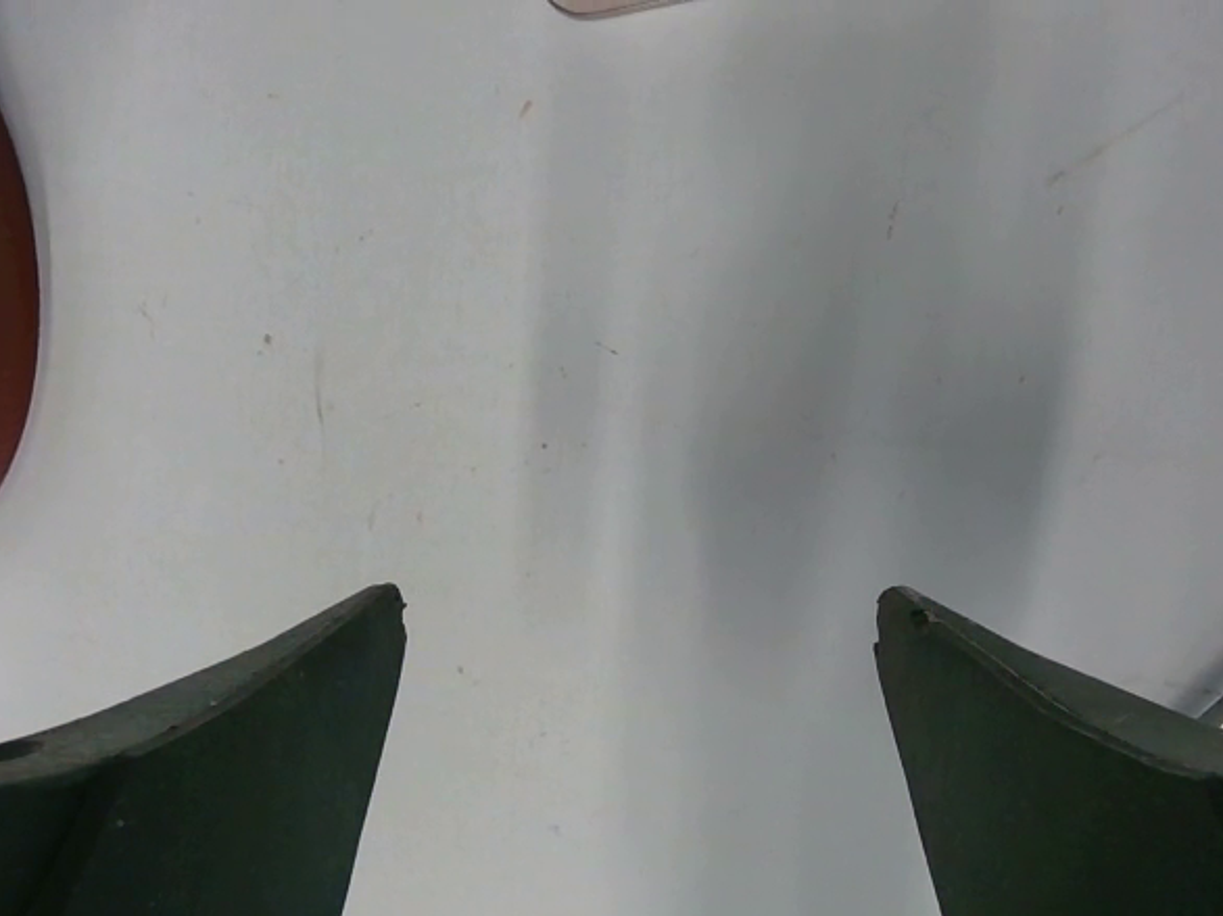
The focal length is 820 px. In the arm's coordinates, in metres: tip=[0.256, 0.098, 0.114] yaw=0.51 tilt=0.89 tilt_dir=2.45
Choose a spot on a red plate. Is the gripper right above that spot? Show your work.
Red plate: pixel (1, 245)
Going straight down, the gripper lands at: (778, 539)
Offset right in the image: about -0.324 m
Offset up in the image: about 0.111 m
Image right, in the arm's axes = (cos(yaw), sin(yaw)) = (cos(0.51), sin(0.51)) = (0.873, 0.488)
Image up, in the arm's axes = (-sin(yaw), cos(yaw)) = (-0.488, 0.873)
Move = offset right * image right + offset up * image up = -0.324 * (0.873, 0.488) + 0.111 * (-0.488, 0.873) = (-0.337, -0.061) m
Goal = tip + move = (0.256, 0.098) + (-0.337, -0.061) = (-0.081, 0.037) m
Distance to move = sqrt((-0.337)^2 + (-0.061)^2) = 0.342 m
Lined up (within 0.02 m)? 0.342 >= 0.02, so no
